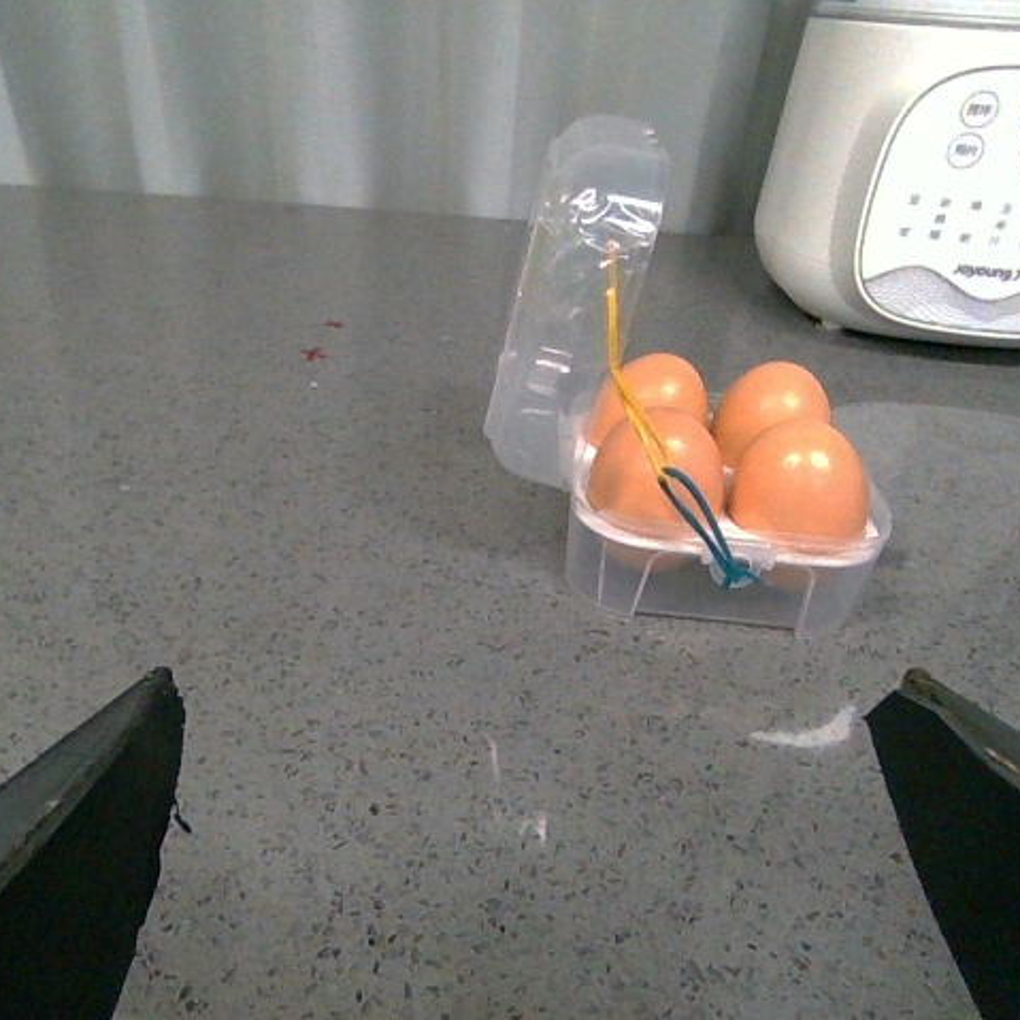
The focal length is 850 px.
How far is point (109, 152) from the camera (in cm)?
72.3
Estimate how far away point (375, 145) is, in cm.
70.5
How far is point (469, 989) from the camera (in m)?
0.168
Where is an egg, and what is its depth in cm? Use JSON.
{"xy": [801, 486], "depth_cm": 24.8}
